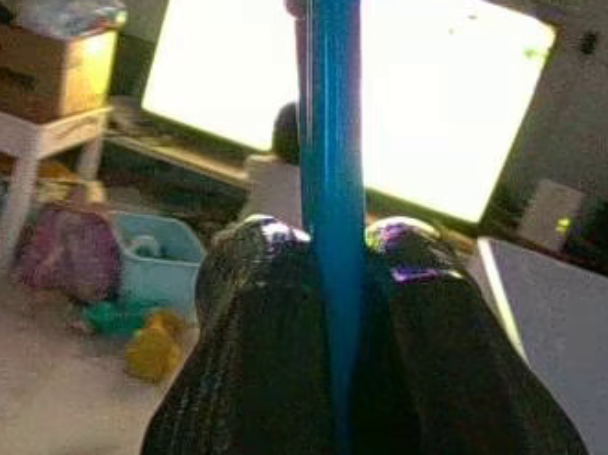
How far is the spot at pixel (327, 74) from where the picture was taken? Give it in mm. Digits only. 81
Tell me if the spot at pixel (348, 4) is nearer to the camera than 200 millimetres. Yes
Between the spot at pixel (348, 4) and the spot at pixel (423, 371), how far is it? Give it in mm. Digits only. 42
